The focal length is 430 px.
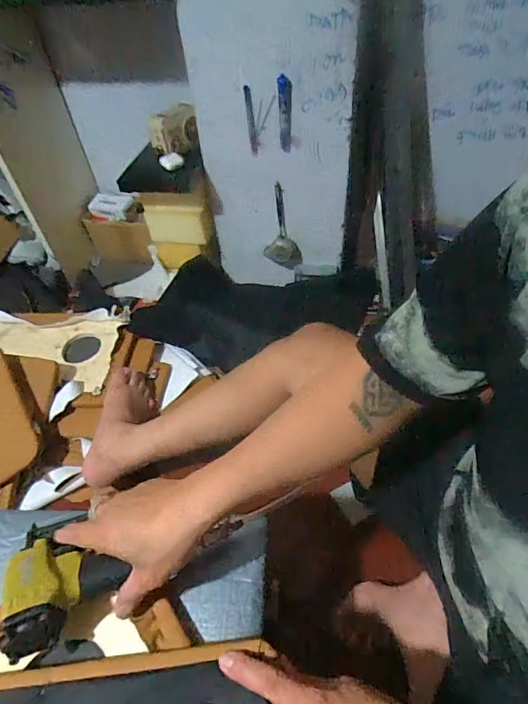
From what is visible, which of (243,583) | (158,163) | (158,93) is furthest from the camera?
(158,93)

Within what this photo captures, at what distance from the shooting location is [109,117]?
1.177 meters

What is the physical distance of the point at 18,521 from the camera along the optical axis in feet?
1.683

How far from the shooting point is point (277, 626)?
69.9cm

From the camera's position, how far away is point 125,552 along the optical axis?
14.76 inches

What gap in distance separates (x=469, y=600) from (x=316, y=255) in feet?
2.841

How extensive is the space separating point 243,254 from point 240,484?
80.5cm

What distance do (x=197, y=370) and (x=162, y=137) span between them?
51.1cm

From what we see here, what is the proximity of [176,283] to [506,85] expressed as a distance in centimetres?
92.4

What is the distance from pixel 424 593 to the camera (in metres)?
0.540

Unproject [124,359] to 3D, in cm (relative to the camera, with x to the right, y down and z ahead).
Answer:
(-29.2, 1.7, 90.1)

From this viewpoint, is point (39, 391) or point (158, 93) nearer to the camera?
point (39, 391)

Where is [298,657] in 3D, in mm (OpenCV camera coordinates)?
(54, 476, 672)

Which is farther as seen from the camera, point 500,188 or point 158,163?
point 500,188

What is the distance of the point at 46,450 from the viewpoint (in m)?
0.820

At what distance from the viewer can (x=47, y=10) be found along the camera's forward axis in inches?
35.12

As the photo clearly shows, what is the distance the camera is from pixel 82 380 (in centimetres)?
88.2

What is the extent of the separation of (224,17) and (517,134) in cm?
78.2

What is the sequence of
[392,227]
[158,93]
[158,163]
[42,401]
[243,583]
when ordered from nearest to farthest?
[243,583]
[42,401]
[158,163]
[158,93]
[392,227]

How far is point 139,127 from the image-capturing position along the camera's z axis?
1.190 m

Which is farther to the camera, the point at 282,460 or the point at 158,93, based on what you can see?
the point at 158,93

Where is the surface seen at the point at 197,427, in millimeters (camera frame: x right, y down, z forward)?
(-108, 122, 701)

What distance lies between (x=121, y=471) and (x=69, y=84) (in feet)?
3.258
